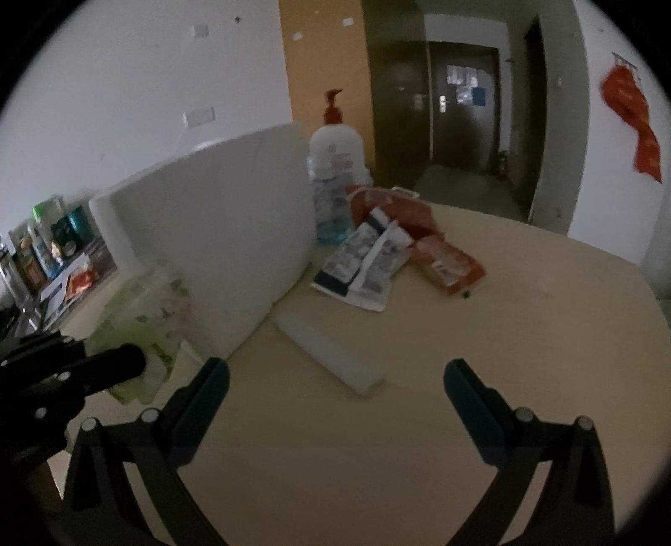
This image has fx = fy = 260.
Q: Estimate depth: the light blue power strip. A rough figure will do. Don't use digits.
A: Not in the image
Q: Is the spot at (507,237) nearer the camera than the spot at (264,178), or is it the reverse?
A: The spot at (264,178)
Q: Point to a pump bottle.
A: (336,147)
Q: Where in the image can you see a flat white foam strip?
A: (331,349)
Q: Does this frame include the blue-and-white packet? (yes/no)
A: Yes
